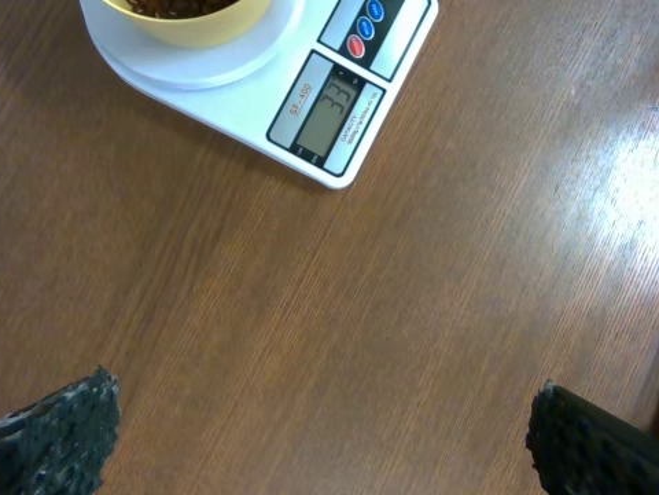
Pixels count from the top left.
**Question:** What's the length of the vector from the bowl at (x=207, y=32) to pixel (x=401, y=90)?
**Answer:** 136 millimetres

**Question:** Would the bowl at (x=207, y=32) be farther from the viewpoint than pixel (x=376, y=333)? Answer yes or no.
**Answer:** No.

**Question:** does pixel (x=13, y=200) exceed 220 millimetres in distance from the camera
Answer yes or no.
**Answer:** Yes.

